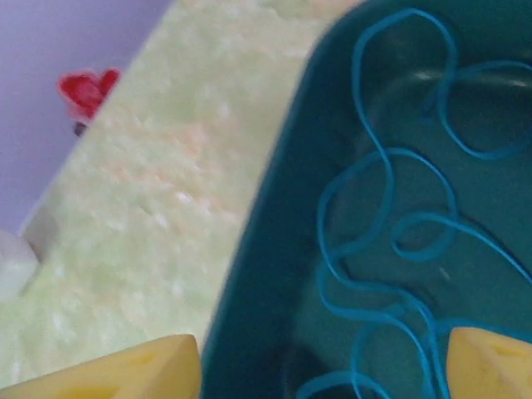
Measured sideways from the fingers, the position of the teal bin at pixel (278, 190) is 2 cm to the left.
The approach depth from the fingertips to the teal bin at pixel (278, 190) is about 13 cm.
